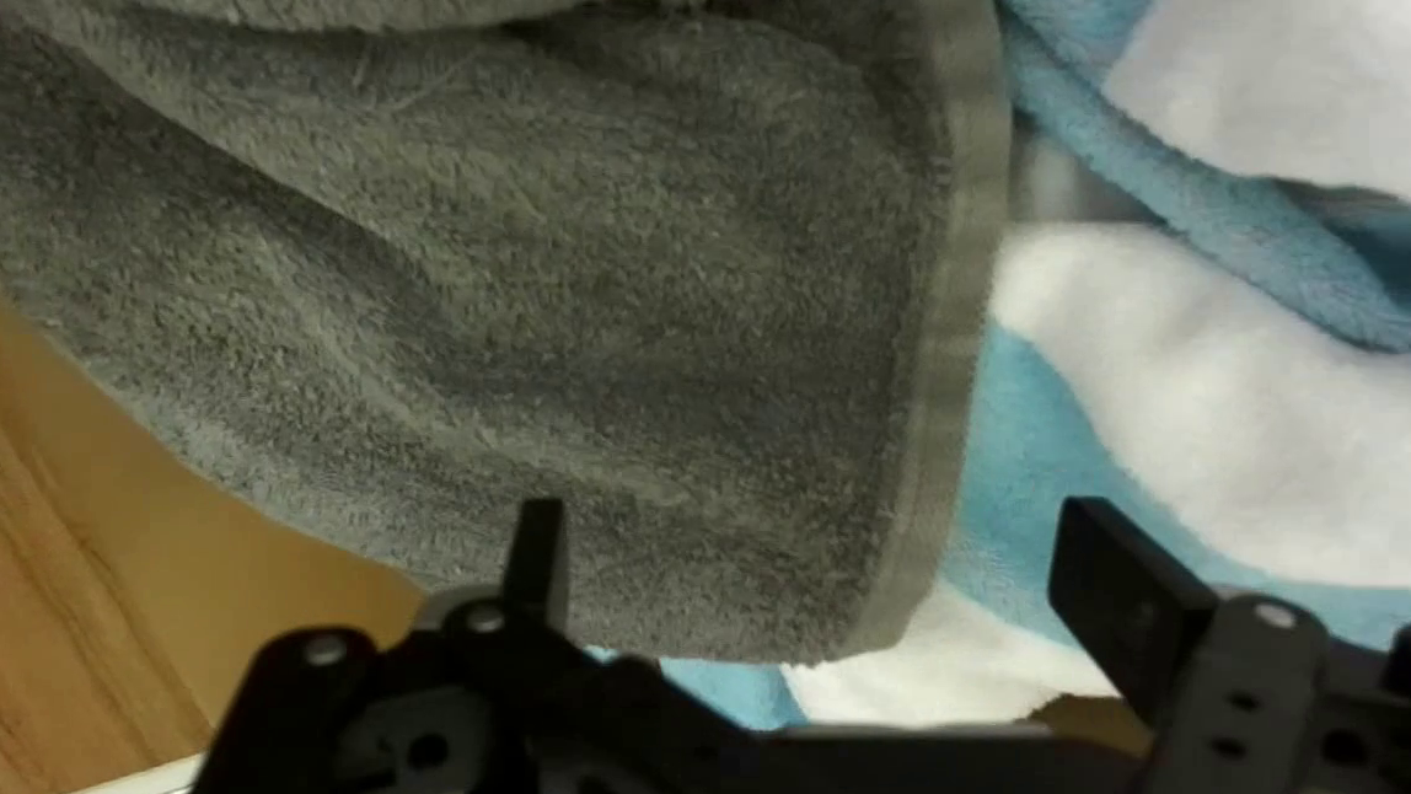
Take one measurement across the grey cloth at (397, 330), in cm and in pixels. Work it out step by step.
Real size ≈ 25.3 cm
Edge pixels: (43, 330), (980, 330)
Size in the image = 980 − 43 = 937 px
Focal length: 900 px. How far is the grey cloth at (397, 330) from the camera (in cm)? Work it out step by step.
Distance = focal length × real size ÷ size in the image = 900 × 25.3 ÷ 937 = 24.3 cm
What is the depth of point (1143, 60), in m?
0.20
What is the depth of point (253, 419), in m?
0.25
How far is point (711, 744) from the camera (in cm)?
8.6
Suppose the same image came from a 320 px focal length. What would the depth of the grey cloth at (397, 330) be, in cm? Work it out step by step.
Distance = focal length × real size ÷ size in the image = 320 × 25.3 ÷ 937 = 8.6 cm
